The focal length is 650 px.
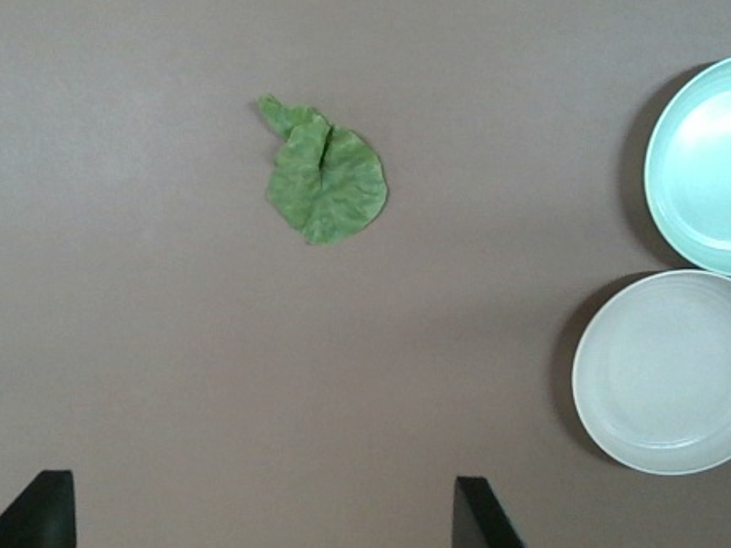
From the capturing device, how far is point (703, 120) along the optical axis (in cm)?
60.4

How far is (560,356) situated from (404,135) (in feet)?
0.85

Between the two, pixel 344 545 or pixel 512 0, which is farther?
pixel 344 545

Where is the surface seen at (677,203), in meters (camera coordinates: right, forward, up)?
(0.282, 0.612, 0.065)

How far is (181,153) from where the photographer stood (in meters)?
0.58

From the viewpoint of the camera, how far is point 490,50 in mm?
586

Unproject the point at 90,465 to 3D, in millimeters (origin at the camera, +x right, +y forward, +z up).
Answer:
(-274, 620, -192)

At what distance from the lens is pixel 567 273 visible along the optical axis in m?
0.62

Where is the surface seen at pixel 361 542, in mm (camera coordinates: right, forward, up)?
(-5, 653, -270)

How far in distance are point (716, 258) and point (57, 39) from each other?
24.85 inches

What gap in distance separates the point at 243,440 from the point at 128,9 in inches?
16.50

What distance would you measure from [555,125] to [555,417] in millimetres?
279

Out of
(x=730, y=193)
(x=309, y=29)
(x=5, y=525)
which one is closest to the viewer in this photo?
(x=5, y=525)

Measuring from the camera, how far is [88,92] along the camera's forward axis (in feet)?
1.85

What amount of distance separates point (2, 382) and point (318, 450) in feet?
1.04

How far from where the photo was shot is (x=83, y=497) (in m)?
0.62

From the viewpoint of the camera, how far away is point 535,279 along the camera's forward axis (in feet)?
2.04

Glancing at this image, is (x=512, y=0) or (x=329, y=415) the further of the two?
(x=329, y=415)

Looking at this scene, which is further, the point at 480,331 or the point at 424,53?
the point at 480,331

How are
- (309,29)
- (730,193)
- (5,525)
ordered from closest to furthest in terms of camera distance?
(5,525) → (309,29) → (730,193)

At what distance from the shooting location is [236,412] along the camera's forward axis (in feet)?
2.04

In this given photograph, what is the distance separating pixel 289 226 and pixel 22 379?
11.94 inches

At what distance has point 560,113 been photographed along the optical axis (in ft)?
1.97
